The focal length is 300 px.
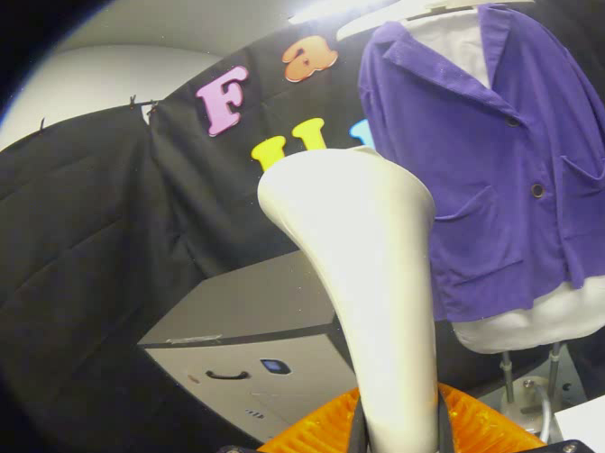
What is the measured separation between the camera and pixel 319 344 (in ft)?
1.107

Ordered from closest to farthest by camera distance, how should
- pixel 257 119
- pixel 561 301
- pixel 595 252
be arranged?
pixel 595 252, pixel 561 301, pixel 257 119

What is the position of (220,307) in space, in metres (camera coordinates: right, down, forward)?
(-0.164, 0.166, 0.531)

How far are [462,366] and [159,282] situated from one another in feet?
4.677

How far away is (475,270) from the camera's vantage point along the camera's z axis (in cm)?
40.4

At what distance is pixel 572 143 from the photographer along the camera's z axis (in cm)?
27.6

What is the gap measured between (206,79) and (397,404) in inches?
57.52

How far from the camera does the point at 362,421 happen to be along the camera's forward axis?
0.092 m

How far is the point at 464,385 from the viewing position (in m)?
1.090

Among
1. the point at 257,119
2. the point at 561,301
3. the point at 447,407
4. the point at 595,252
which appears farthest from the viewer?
the point at 257,119

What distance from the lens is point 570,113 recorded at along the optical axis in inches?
10.41

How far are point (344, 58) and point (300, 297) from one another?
1.011 meters

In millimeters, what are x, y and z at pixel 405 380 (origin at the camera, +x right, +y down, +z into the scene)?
(36, 68, 94)

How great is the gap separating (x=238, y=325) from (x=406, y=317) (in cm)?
37.6

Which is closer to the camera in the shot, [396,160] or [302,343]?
[302,343]

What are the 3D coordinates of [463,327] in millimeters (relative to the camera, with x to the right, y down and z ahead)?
(285, 210, 445)

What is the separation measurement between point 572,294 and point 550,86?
0.387 metres

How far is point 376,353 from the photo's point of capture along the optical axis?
10.2 cm

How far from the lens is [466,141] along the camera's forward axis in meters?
0.376

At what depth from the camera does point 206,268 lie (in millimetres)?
1276

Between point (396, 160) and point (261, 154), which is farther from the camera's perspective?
point (261, 154)

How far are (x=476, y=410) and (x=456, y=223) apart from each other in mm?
382
